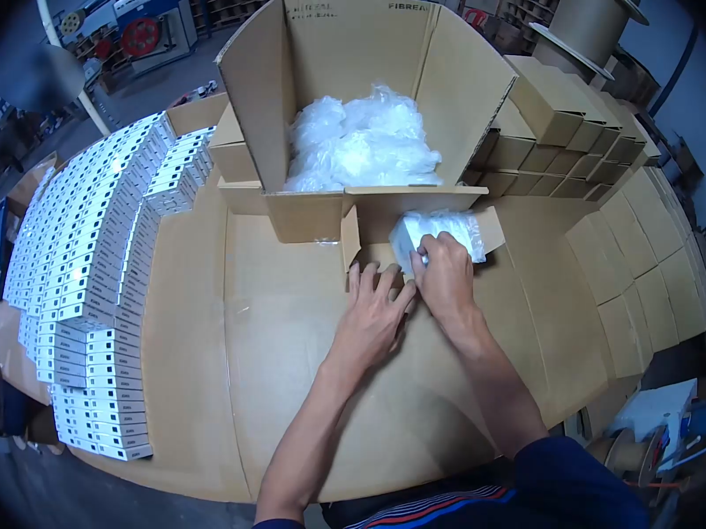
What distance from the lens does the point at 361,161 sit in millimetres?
426

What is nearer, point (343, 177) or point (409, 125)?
point (343, 177)

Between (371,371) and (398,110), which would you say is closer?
(371,371)

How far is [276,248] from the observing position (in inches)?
19.88

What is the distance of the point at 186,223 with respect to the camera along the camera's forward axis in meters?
0.53

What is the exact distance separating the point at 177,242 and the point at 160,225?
0.276ft

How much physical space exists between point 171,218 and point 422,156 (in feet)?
1.86

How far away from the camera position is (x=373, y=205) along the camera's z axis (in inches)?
16.52

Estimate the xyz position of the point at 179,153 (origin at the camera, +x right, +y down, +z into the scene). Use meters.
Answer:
(-0.392, -0.251, 0.488)

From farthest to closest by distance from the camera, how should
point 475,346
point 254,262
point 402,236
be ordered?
point 254,262
point 402,236
point 475,346

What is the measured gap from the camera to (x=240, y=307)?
456 millimetres

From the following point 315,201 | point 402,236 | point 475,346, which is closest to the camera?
point 475,346

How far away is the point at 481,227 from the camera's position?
1.343 feet

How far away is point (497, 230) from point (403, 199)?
6.53 inches

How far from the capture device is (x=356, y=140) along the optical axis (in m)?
0.45

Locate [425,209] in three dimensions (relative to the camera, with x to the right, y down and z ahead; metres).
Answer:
(0.114, -0.087, 0.415)

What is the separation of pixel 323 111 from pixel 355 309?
37.6 cm

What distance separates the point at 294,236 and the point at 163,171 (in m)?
0.35

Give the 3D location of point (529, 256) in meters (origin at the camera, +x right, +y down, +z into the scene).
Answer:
(0.462, -0.022, 0.607)

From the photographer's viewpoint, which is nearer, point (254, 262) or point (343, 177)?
point (343, 177)

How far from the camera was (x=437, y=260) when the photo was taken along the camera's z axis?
319 millimetres

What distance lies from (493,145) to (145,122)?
74.0 centimetres

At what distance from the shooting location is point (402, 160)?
0.45 metres
